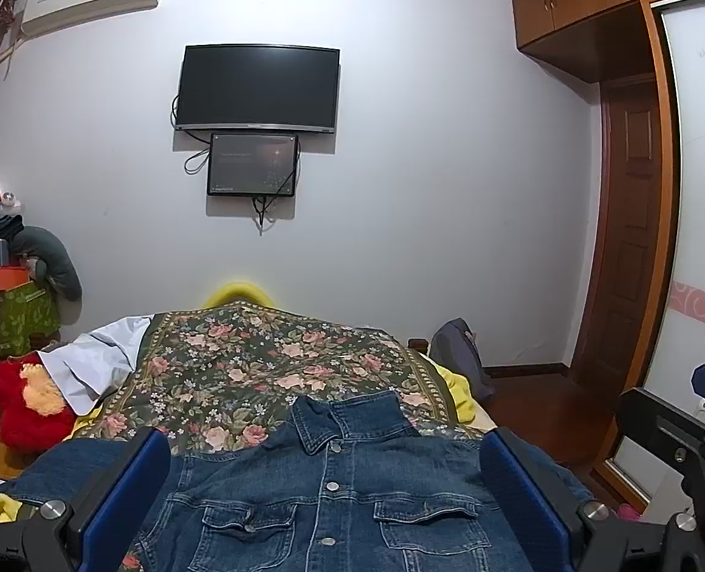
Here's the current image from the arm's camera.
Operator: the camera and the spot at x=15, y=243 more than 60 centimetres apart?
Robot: Yes
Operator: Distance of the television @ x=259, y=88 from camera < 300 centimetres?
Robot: Yes
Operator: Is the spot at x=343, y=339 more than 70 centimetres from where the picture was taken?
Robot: Yes
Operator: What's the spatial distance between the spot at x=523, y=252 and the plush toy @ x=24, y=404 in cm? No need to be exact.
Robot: 232 centimetres
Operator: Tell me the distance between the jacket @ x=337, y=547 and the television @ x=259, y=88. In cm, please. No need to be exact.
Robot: 173 centimetres
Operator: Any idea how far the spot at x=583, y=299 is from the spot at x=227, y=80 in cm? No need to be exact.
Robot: 245 centimetres
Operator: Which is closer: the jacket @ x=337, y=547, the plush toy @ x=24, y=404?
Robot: The jacket
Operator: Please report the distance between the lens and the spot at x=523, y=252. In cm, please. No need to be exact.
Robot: 206 centimetres
